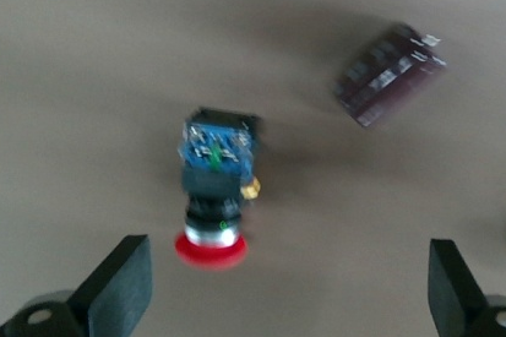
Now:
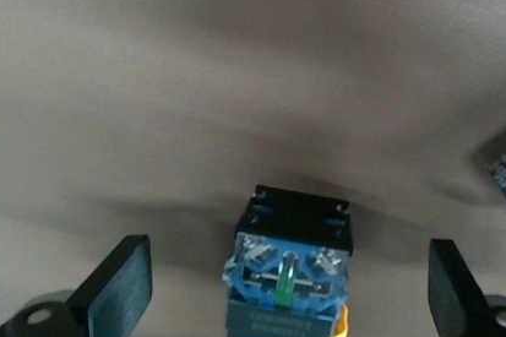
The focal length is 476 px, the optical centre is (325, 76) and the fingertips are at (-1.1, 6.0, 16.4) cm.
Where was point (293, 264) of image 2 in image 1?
[220, 144]
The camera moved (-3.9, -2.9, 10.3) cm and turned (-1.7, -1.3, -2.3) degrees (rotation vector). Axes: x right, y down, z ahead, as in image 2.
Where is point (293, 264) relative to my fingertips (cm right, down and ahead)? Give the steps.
Match in image 1: (220, 144)
Lens distortion: small
Without the rotation = (220, 144) rotated by (1.7, 1.3, 2.3) degrees = (229, 125)
Parallax in y = 125 - 264 = -139 px
Pixels from centre = 125 - 76 = 49 px
Depth = (focal length * move down - pixels from centre * move ahead) / parallax = (476 * (-2.9) - 49 * 10.3) / (-139) = (-1380.4 - 504.7) / (-139) = -1885.1 / (-139) = 13.6 cm
Right of the camera = (x - centre x) * depth / focal length = (293 - 325) * 13.6 / 476 = -0.9 cm
Down from the camera = (y - centre y) * depth / focal length = (264 - 76) * 13.6 / 476 = 5.4 cm
Offset = (right, down, depth) - fingertips = (-0.9, 5.4, 13.6) - (-1.1, 6.0, 16.4) = (0.2, -0.6, -2.8) cm
If I closed now, would that point be between the fingertips? maybe
